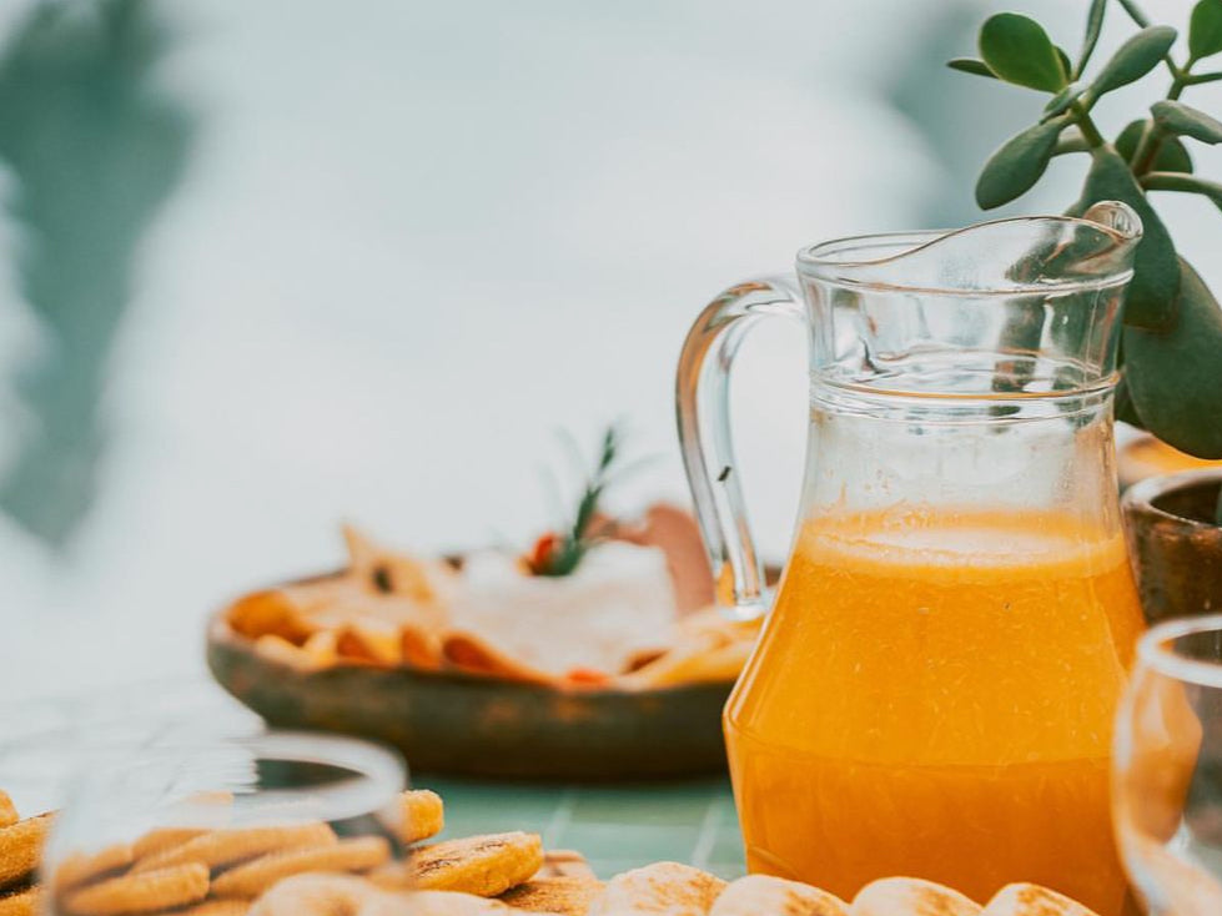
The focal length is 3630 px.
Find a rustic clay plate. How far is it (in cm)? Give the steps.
Location: (483, 718)
Opposite edges: (214, 674), (722, 749)
Size in pixels = √((722 - 214)² + (749 - 674)²) = 514 px
True size ≈ 20.2 cm
Distance from the camera = focal length · true size / size in pixels = 3630 · 20.2 / 514 = 142.7 cm
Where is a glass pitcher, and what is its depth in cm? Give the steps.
Location: (936, 562)
Opposite edges: (925, 874), (943, 232)
Size in pixels = √((943 - 925)² + (874 - 232)²) = 642 px
True size ≈ 20.1 cm
Distance from the camera = focal length · true size / size in pixels = 3630 · 20.1 / 642 = 113.6 cm
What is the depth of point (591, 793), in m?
1.430
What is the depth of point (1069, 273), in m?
1.113
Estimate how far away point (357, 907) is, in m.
0.799
